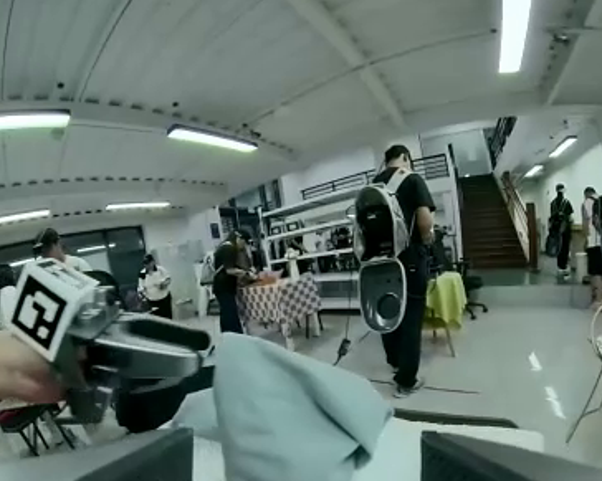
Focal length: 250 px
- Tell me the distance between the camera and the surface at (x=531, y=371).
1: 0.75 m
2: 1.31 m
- 2
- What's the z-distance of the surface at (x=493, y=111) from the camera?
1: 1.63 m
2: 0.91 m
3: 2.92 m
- 3
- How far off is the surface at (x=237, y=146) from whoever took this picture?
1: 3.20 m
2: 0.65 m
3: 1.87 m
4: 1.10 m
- 1
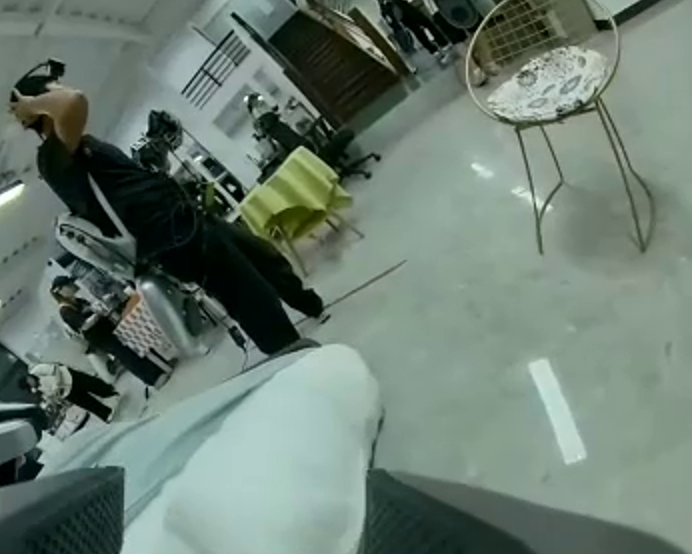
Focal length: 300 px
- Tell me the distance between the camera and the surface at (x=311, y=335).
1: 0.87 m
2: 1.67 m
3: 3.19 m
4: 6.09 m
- 2
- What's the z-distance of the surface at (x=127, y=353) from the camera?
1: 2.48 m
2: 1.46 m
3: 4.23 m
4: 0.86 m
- 1
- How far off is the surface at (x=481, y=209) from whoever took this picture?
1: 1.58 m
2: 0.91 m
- 1
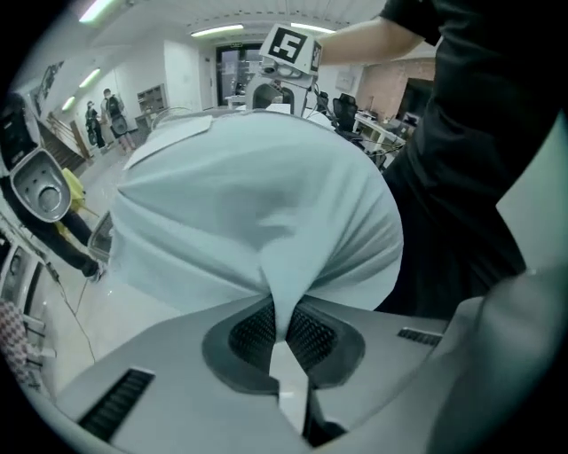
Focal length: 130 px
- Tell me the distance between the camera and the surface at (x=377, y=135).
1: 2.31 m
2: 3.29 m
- 1
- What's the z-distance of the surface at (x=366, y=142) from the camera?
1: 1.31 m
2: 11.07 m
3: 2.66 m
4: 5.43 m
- 3
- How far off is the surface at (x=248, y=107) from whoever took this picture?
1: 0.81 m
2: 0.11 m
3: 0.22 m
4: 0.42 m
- 3
